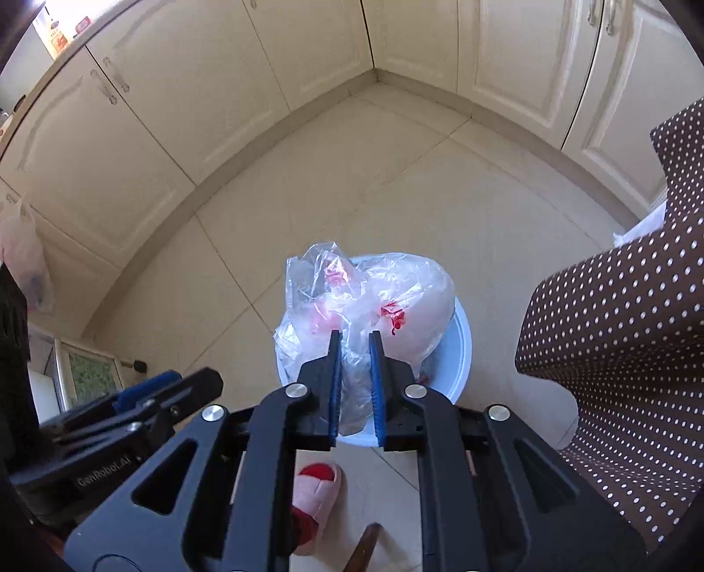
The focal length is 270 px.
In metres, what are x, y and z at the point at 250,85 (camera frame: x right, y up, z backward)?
(-0.336, 0.602, -0.680)

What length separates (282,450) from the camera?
0.06 meters

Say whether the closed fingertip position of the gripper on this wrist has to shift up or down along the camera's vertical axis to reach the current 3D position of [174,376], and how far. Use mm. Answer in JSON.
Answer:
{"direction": "down", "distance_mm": 39}

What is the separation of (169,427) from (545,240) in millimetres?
793

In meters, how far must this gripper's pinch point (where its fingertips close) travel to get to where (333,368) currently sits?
0.04

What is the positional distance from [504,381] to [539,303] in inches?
13.13

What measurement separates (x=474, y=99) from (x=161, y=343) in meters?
1.30

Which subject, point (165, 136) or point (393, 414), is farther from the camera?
point (165, 136)

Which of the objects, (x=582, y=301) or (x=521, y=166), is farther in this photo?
(x=521, y=166)

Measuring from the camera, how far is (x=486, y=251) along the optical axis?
24.12 inches

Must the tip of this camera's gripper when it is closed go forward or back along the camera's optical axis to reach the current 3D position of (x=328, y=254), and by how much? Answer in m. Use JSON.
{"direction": "forward", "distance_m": 0.021}

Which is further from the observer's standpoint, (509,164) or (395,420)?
(509,164)

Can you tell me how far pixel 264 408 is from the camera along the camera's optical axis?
0.07m

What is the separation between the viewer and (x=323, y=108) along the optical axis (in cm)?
95.2

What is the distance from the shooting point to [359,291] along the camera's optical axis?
5.31 inches

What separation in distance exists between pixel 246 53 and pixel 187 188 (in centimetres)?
49.4

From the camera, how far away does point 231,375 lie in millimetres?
597

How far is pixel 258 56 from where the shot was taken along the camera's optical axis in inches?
24.31

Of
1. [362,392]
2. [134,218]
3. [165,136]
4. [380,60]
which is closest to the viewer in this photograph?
[362,392]

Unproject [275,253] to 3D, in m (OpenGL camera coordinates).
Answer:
(-0.215, 0.050, -0.718)

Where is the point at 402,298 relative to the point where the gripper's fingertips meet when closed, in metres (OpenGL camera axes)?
(0.022, 0.024, -0.001)

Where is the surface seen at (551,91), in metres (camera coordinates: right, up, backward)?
(0.546, 0.498, -0.472)

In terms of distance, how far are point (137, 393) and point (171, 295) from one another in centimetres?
75.4

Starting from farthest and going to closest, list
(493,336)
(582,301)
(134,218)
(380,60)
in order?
(380,60)
(134,218)
(493,336)
(582,301)

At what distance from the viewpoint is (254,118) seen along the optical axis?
78.3 cm

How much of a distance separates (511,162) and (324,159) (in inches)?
24.11

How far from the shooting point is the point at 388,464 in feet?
1.51
